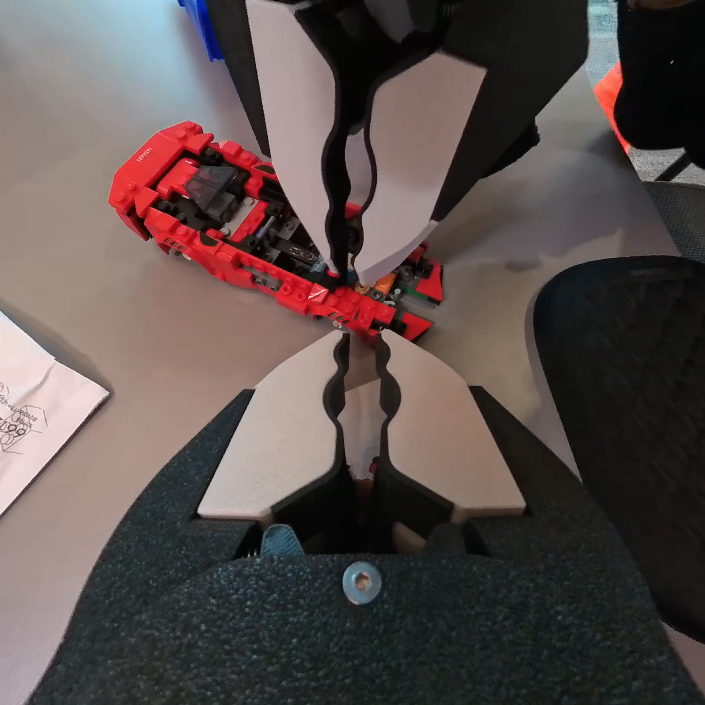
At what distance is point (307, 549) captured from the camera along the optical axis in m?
0.138

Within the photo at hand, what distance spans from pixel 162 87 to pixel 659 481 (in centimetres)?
37.3

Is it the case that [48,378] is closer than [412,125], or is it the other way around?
[412,125]

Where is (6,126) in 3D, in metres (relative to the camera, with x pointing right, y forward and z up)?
(-0.217, 0.215, 0.141)

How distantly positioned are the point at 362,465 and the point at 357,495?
13 mm

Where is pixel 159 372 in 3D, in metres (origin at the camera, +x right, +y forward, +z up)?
(-0.095, 0.164, -0.010)

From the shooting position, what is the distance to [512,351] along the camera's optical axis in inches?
6.93

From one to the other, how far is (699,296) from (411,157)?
18.9cm

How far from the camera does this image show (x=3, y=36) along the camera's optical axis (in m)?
0.244

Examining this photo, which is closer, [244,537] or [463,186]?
[244,537]

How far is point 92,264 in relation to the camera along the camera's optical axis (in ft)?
0.601

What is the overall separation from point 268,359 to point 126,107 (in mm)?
208

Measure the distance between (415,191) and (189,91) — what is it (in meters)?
0.231

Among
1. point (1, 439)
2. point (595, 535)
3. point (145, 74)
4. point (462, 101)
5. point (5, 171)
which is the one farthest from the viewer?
point (145, 74)

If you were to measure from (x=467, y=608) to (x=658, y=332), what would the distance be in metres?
0.189

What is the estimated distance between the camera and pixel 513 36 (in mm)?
68

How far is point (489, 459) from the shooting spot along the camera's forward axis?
72 mm

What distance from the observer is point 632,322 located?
0.537 ft

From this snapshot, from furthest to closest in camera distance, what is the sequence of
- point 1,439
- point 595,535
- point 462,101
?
point 1,439, point 462,101, point 595,535

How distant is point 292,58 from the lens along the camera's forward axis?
0.091 m

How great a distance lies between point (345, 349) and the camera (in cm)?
11.9

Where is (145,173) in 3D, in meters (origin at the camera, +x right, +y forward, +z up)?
(-0.102, 0.166, 0.088)
